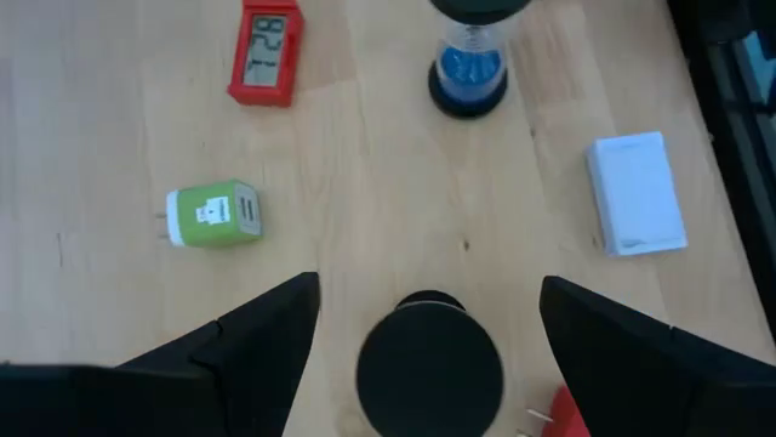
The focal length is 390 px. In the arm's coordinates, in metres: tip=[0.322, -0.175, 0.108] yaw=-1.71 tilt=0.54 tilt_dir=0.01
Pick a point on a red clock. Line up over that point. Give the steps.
Red clock: at (273, 22)
Going straight down, the gripper lands at: (429, 293)
Gap right in the image ≈ -0.091 m
Gap up in the image ≈ 0.162 m
Image right, in the arm's axes = (cos(yaw), sin(yaw)) = (cos(-1.71), sin(-1.71)) = (-0.139, -0.990)
Image up, in the arm's axes = (-sin(yaw), cos(yaw)) = (0.990, -0.139)
Move = gap right × image right + gap up × image up = -0.091 × (-0.139, -0.990) + 0.162 × (0.990, -0.139) = (0.173, 0.068) m
New position = tip + move = (0.322, -0.175) + (0.173, 0.068) = (0.495, -0.107) m
Length of the move = √(0.173² + 0.068²) = 0.186 m
Lined up before the move (within 0.02 m)? 0.186 ≥ 0.02, so no
